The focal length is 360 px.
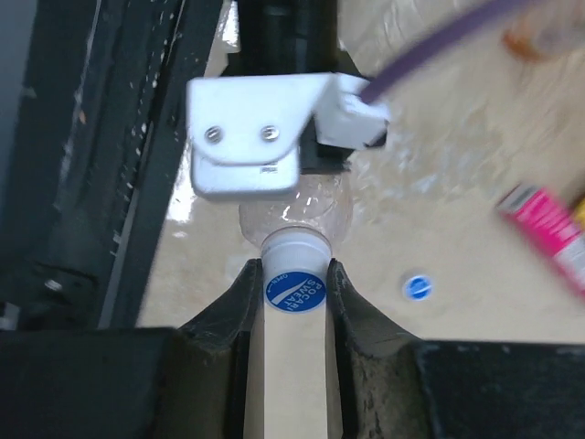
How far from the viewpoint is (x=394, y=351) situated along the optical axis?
42 millimetres

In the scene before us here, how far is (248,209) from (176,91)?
0.23m

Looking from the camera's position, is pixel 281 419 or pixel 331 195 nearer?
pixel 331 195

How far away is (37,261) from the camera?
1.169 feet

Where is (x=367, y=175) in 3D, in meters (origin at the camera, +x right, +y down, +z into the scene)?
(0.068, -0.050, 0.361)

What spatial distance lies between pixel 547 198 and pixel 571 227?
4.1 centimetres

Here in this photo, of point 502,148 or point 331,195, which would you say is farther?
point 502,148

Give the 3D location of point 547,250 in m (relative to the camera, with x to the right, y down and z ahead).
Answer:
(0.246, 0.025, 0.354)

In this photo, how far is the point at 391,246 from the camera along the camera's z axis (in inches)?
14.91

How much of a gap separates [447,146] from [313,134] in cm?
27.1

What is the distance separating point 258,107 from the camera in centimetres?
13.0

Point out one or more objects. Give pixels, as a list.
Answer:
- clear bottle (303, 210)

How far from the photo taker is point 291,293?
0.14 meters

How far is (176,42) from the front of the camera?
1.069 ft

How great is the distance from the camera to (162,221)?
0.36m

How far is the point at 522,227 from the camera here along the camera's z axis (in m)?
0.35

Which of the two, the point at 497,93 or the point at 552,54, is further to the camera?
the point at 497,93

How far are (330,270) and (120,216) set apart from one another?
0.966 feet
